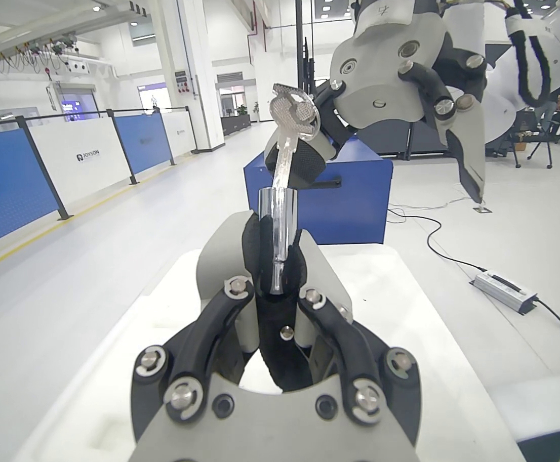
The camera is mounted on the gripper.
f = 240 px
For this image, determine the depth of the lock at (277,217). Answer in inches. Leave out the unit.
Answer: 4.5
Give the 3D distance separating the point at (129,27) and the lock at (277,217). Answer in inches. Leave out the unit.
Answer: 294.9
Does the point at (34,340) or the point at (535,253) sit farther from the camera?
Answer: point at (535,253)
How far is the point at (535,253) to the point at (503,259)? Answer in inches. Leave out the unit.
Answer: 10.9
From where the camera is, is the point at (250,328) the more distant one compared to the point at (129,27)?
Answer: no
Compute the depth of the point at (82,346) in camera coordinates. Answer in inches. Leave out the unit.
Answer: 45.3
